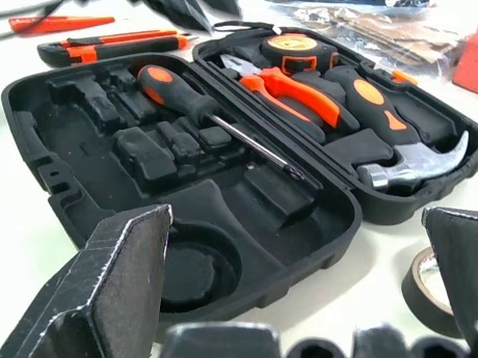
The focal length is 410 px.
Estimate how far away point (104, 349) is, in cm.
6.0
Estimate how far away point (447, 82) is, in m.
0.436
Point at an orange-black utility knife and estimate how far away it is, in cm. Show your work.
Location: (114, 45)
Edge pixels: (40, 56), (184, 35)
Span in pixels = √((184 − 40)² + (56 − 35)²) = 146 px
Real span ≈ 13.9 cm
Distance = focal length × real span ÷ span in pixels = 410 × 13.9 ÷ 146 = 39.0 cm
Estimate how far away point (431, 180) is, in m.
0.263
